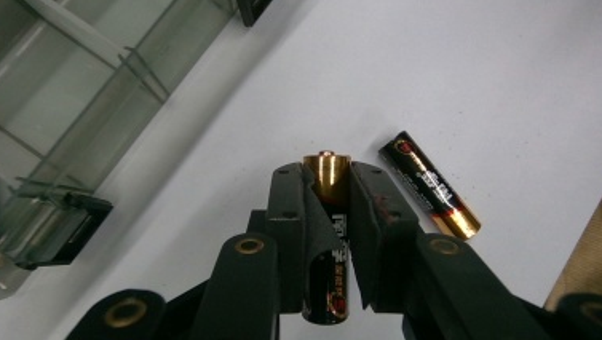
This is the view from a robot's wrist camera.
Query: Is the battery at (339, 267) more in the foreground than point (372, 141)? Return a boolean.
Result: True
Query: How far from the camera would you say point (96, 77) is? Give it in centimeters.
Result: 14.1 centimeters.
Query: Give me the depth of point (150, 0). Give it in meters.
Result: 0.148 meters.
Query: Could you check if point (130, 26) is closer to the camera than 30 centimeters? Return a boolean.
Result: True
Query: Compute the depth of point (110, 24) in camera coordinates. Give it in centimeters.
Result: 14.5 centimeters.
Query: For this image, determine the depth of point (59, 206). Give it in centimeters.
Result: 10.7 centimeters.
